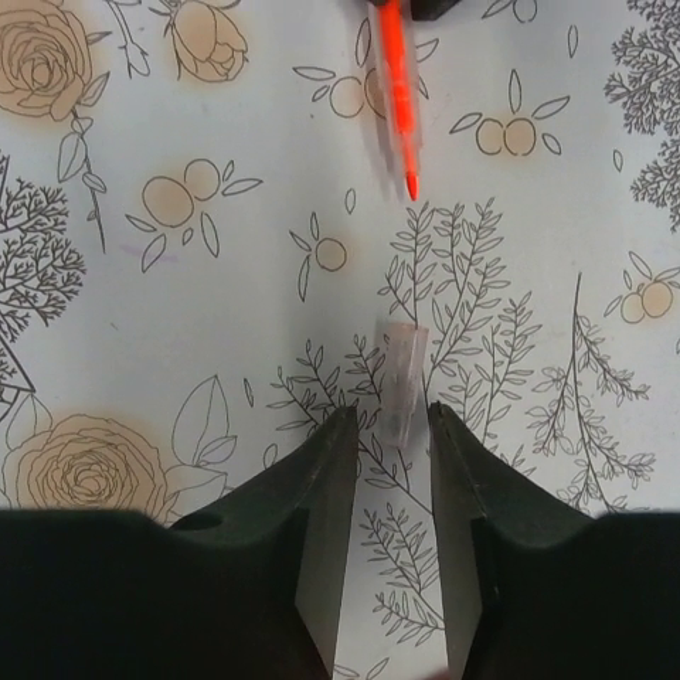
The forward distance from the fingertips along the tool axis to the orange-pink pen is five centimetres.
